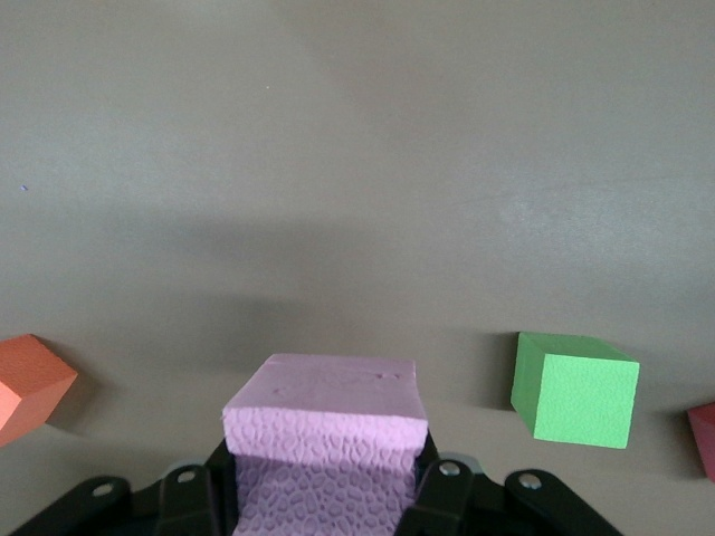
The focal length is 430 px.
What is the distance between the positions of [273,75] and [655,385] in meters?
0.388

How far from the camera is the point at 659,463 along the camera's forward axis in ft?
1.119

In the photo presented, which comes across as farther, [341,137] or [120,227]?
[120,227]

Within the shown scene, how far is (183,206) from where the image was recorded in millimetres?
361

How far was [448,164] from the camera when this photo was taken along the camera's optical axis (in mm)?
335

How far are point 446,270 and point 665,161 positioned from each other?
0.591 ft

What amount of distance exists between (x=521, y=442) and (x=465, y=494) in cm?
28.4

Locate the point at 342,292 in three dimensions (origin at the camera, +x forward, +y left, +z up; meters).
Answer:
(0.354, 0.014, -0.018)

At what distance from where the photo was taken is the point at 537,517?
3.67 inches

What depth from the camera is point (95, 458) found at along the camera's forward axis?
39.3 cm

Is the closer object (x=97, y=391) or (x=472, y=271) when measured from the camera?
(x=472, y=271)

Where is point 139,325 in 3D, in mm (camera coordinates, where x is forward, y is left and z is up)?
(376, 193, -49)

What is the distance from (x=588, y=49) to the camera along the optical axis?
316 millimetres

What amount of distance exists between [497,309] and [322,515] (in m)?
0.253

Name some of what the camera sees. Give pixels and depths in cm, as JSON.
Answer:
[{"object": "pink block", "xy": [325, 424], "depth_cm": 12.2}, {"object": "green block", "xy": [575, 389], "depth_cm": 28.6}]

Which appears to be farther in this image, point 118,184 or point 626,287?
point 118,184

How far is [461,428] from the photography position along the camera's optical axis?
355 mm

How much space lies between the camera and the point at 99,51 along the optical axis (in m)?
0.355
